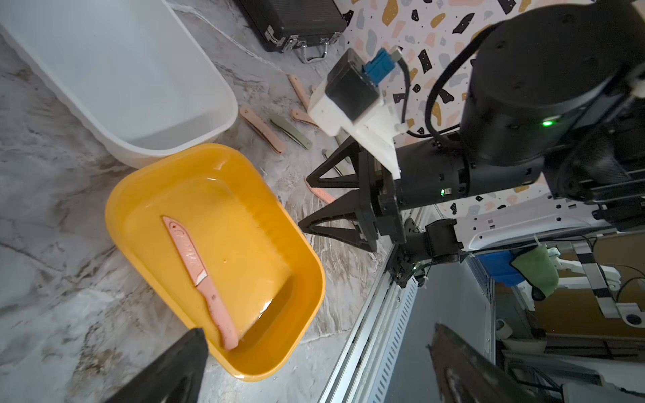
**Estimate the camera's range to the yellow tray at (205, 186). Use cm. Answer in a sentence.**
The distance from the camera to the yellow tray at (205, 186) is 31 centimetres.

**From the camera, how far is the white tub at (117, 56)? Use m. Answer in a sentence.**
From the lens, the white tub at (117, 56) is about 0.29 metres away.

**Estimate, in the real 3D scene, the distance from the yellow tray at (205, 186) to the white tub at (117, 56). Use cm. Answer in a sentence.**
The distance separating the yellow tray at (205, 186) and the white tub at (117, 56) is roughly 19 centimetres.

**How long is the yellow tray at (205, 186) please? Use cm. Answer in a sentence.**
The physical length of the yellow tray at (205, 186) comes to roughly 24 centimetres.

